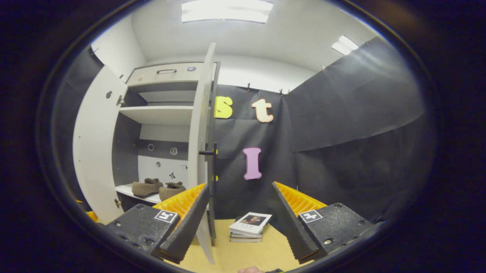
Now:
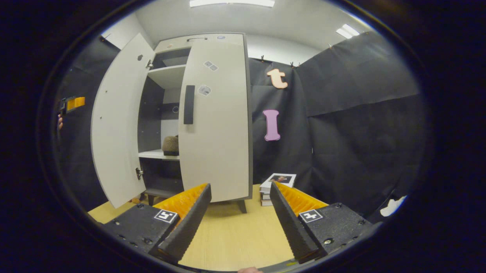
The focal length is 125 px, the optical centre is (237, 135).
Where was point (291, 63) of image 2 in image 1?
[280, 91]
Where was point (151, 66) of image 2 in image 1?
[122, 103]
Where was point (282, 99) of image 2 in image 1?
[266, 134]
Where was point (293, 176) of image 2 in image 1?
[268, 216]
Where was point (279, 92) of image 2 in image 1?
[264, 126]
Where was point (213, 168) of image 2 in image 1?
hidden
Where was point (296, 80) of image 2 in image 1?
[283, 110]
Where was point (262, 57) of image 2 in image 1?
[248, 85]
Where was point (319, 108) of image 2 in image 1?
[306, 143]
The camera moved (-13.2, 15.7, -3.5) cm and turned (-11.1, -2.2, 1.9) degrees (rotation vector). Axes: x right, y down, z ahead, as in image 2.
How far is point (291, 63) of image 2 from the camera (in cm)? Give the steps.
Match in image 1: (280, 91)
Lens distortion: too large to triangulate
Depth by eye ≈ 112.5 cm
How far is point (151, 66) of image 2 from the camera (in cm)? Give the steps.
Match in image 1: (122, 103)
Lens distortion: too large to triangulate
Depth by eye ≈ 42.6 cm
